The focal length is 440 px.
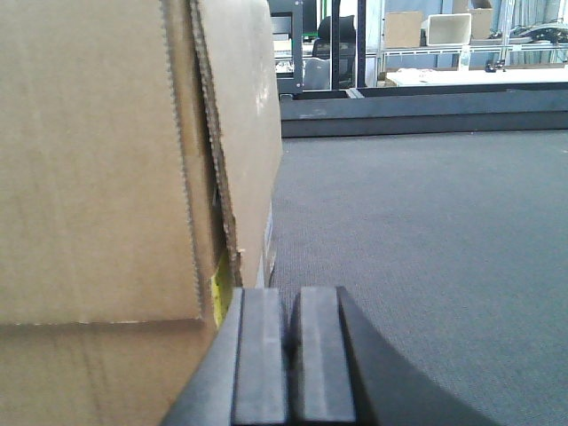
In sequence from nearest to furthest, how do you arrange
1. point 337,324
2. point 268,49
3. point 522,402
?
point 337,324 < point 522,402 < point 268,49

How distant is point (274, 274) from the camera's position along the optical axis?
44.5cm

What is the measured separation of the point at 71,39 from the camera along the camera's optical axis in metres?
0.136

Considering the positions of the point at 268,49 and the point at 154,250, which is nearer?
the point at 154,250

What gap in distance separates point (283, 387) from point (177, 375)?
12.1cm

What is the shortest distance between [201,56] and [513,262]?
41.2 centimetres

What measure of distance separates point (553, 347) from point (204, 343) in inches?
11.01

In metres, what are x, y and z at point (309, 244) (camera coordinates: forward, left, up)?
(0.510, -0.032, -0.054)

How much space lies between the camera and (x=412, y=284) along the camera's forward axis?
1.376 ft

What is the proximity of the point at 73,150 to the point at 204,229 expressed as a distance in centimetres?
5.1

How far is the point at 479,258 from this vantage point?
0.457 m

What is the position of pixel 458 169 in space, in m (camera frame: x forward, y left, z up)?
(0.737, -0.296, 0.048)

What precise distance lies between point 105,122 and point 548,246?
479 millimetres

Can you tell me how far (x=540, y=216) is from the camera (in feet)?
1.789

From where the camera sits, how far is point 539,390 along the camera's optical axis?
289mm

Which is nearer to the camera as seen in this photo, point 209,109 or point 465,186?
point 209,109

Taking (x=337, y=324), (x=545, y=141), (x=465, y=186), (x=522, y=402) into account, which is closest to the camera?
(x=337, y=324)

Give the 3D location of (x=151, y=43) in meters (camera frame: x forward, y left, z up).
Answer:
(0.136, 0.040, 0.048)

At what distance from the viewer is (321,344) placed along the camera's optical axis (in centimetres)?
8.6

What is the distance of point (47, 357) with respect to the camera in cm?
17.8

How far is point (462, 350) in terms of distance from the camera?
0.330 meters

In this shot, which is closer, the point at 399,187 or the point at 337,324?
the point at 337,324

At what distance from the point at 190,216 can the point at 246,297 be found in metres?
0.061
